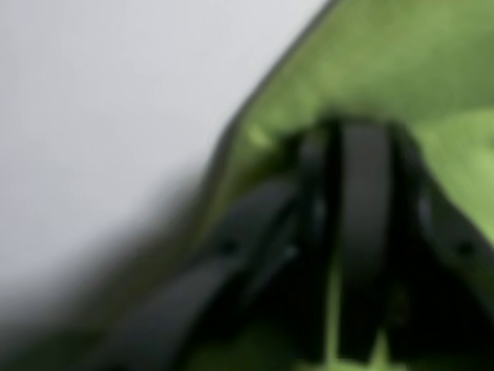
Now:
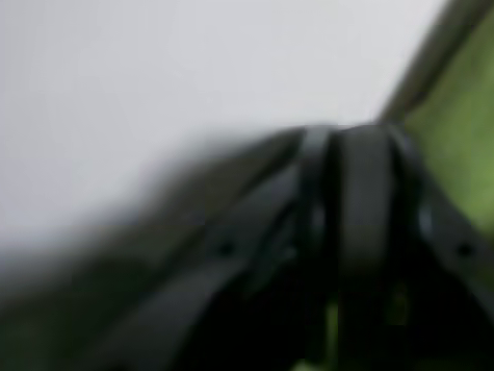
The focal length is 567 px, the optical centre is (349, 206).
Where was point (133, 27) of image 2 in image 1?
out of view
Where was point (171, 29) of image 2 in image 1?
out of view
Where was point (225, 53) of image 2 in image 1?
out of view
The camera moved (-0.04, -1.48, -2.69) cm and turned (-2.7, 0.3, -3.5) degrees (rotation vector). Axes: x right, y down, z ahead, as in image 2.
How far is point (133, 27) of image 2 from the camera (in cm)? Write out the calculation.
In image 1: out of view, so can't triangulate
Estimated depth ≈ 10.6 cm
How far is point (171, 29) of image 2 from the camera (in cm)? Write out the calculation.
In image 1: out of view, so can't triangulate
Estimated depth ≈ 10.9 cm
